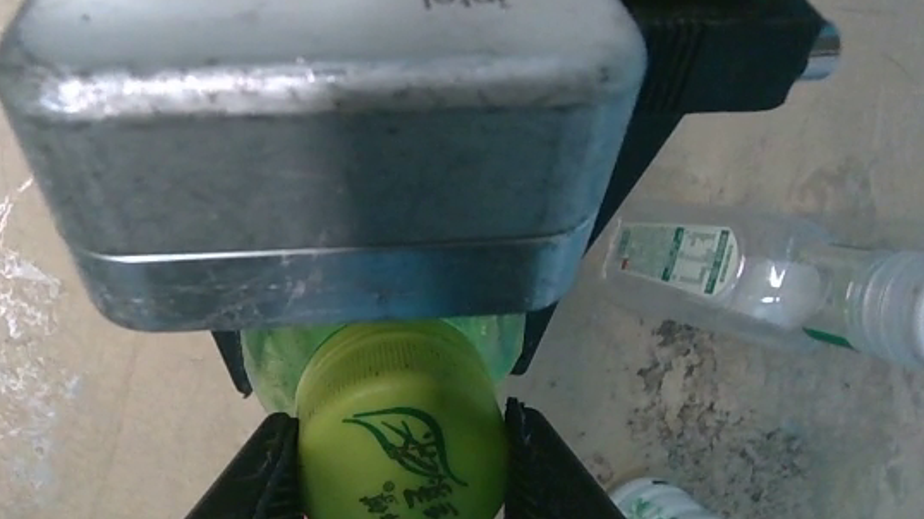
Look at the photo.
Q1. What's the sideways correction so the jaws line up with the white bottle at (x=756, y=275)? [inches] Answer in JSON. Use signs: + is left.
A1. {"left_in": -5.7}

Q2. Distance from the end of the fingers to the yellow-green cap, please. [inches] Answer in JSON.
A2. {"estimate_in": 0.6}

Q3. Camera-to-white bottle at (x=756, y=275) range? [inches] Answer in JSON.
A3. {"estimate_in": 10.9}

